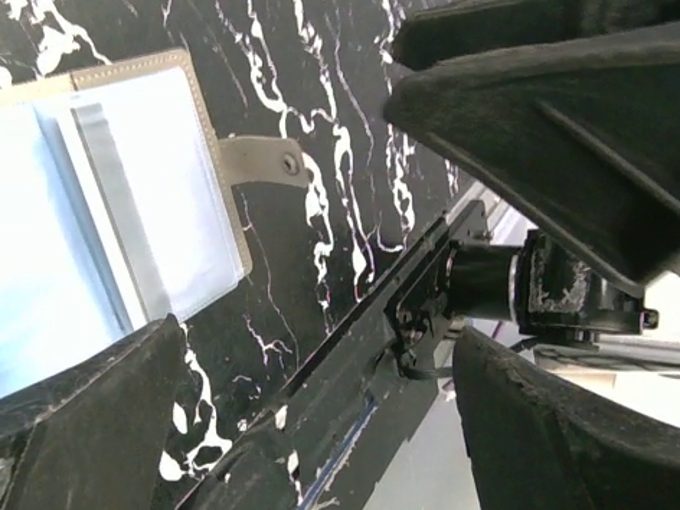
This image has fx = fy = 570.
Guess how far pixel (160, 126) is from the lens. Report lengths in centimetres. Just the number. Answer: 21.6
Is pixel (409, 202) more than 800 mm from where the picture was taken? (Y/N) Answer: N.
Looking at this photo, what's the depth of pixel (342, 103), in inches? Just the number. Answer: 13.6
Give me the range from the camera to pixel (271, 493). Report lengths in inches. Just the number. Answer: 11.9
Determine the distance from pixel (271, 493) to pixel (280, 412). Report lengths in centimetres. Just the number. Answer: 4.4
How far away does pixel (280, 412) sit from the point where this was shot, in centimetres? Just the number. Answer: 30.4
